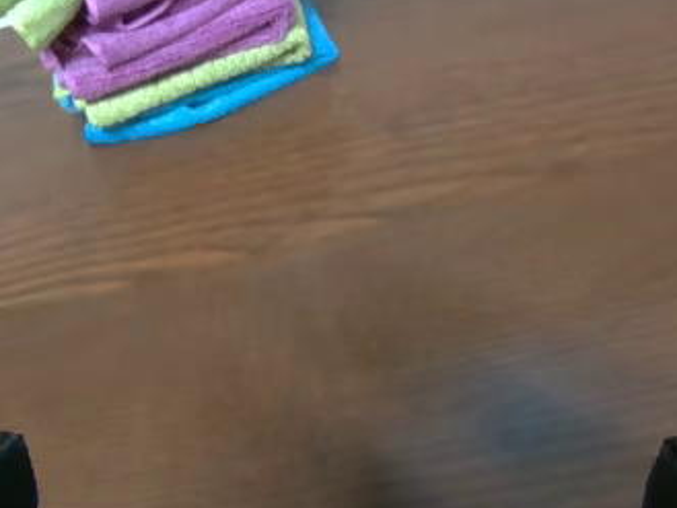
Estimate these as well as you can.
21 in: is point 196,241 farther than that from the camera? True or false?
false
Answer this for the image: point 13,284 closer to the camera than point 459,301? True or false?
false
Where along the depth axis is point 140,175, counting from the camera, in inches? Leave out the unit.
16.0
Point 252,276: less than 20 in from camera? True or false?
true
